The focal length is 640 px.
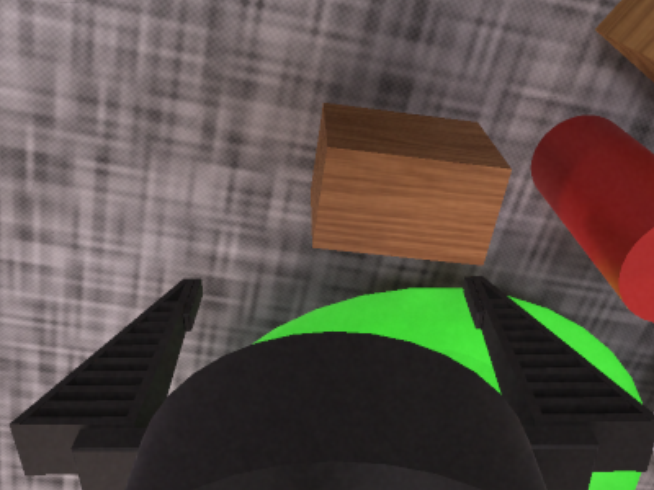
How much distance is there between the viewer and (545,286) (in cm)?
27.1

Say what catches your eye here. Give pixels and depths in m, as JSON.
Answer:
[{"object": "cylinder", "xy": [641, 221], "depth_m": 0.173}, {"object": "block", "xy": [406, 185], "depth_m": 0.197}]

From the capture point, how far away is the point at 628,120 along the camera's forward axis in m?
0.23

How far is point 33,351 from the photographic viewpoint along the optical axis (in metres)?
0.28

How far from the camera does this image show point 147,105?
22.6 cm

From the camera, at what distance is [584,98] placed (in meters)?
0.23

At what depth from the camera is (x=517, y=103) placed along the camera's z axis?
0.755 ft

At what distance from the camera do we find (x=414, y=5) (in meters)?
0.21

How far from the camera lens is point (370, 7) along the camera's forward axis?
211 millimetres

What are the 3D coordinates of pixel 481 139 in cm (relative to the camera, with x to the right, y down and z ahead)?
(5.2, -3.6, 21.6)

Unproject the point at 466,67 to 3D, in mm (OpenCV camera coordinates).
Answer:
(49, -62, 223)
